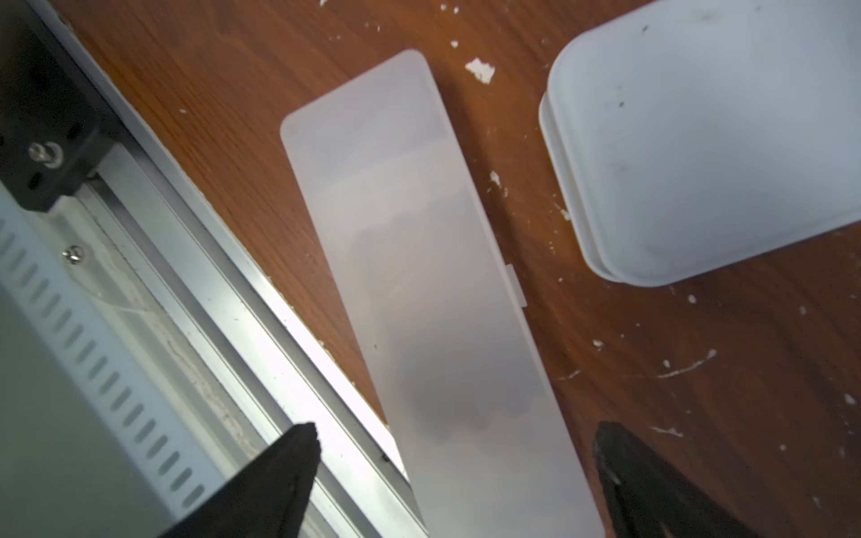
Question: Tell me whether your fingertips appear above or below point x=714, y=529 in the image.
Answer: above

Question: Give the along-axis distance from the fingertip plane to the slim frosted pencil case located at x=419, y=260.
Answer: 6.3 cm

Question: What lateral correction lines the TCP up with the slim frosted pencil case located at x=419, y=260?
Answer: 1.1 cm to the left

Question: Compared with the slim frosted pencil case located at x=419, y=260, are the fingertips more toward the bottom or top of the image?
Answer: bottom

